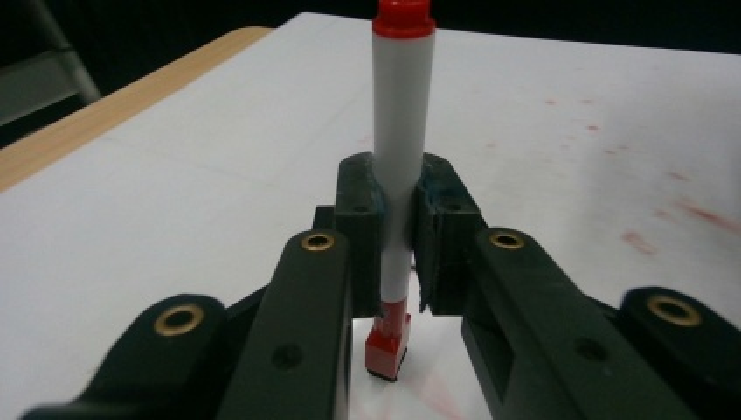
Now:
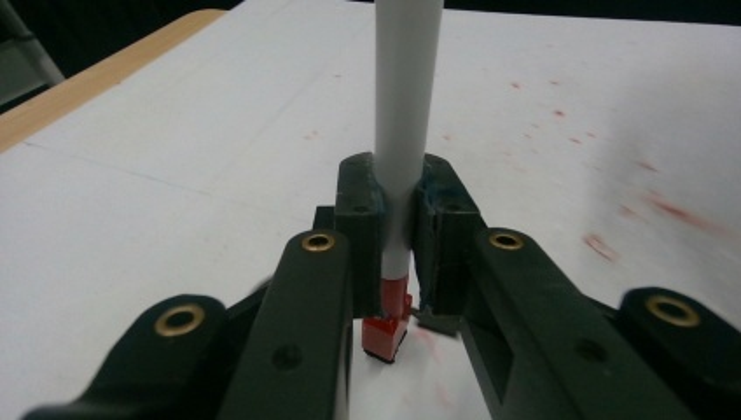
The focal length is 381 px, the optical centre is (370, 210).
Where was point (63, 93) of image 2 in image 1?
[126, 97]
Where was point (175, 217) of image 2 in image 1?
[248, 205]
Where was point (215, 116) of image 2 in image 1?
[274, 120]
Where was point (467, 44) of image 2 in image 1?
[502, 65]
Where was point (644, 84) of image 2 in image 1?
[670, 105]
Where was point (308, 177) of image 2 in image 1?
hidden
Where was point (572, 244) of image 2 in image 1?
[613, 239]
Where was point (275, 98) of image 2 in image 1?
[328, 106]
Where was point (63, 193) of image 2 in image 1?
[143, 181]
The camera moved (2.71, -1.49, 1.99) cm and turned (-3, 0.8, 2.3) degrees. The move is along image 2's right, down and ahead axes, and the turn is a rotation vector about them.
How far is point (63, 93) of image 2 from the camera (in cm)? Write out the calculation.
Match in image 1: (126, 97)
Lens distortion: small
With the camera's turn undone = (126, 97) rotated by (3, -0.8, -2.3) degrees = (109, 84)
Shift in x = 109 − 63 = 46 px
Pixels from centre = 109 − 370 = -261 px
Depth = (focal length × move right − pixels from centre × move ahead) ÷ shift = (381 × 2.71 − (-261) × 1.99) ÷ 46 = (1032.51 − (-519.39)) ÷ 46 = 1551.9 ÷ 46 = 33.7 cm
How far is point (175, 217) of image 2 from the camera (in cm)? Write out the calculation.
Match in image 1: (248, 205)
Lens distortion: small
With the camera's turn undone = (248, 205) rotated by (3, -0.8, -2.3) degrees = (241, 190)
Shift in x = 241 − 175 = 66 px
Pixels from centre = 241 − 370 = -129 px
Depth = (focal length × move right − pixels from centre × move ahead) ÷ shift = (381 × 2.71 − (-129) × 1.99) ÷ 66 = (1032.51 − (-256.71)) ÷ 66 = 1289.22 ÷ 66 = 19.5 cm
